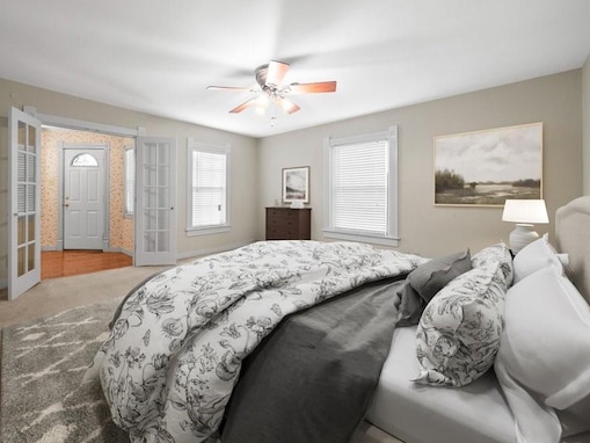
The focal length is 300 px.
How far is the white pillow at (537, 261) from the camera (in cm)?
150.7
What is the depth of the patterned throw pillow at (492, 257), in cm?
157.3
